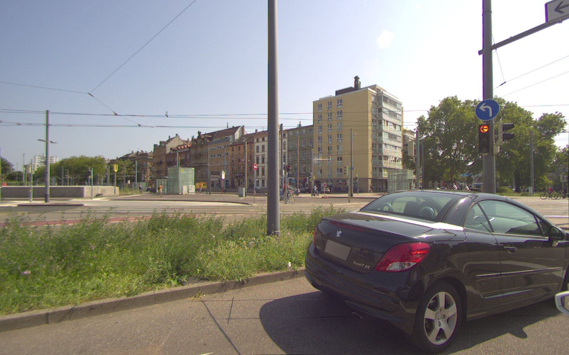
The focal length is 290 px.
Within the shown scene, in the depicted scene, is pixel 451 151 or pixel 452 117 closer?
pixel 452 117

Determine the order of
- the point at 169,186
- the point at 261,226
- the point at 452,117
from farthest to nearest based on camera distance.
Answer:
1. the point at 452,117
2. the point at 169,186
3. the point at 261,226

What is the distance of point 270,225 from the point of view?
645 cm

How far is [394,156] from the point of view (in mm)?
73905

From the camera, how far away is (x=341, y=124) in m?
70.0

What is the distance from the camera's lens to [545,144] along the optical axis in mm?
58810

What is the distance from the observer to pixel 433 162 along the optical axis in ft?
213

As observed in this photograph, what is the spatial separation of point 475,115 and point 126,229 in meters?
9.67

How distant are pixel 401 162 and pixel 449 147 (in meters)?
10.3

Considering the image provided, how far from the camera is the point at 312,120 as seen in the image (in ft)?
249

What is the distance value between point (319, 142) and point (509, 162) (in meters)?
39.8

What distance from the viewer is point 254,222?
782 cm

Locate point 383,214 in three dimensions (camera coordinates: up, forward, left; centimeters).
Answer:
(-37, 321, -106)

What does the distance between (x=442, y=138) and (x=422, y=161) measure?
5.90 m

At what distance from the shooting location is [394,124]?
73762 millimetres

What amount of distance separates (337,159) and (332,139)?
4.94m

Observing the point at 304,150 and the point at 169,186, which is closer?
the point at 169,186

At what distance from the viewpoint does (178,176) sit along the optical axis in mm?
46601

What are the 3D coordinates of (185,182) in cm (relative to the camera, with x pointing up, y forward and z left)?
(-46, 4761, 1646)

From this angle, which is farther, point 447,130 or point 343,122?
point 343,122

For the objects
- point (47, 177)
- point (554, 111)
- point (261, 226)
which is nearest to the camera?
point (261, 226)

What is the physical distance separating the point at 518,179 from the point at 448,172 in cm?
1909

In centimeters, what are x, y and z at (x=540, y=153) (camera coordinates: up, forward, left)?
(527, 6191, -5380)
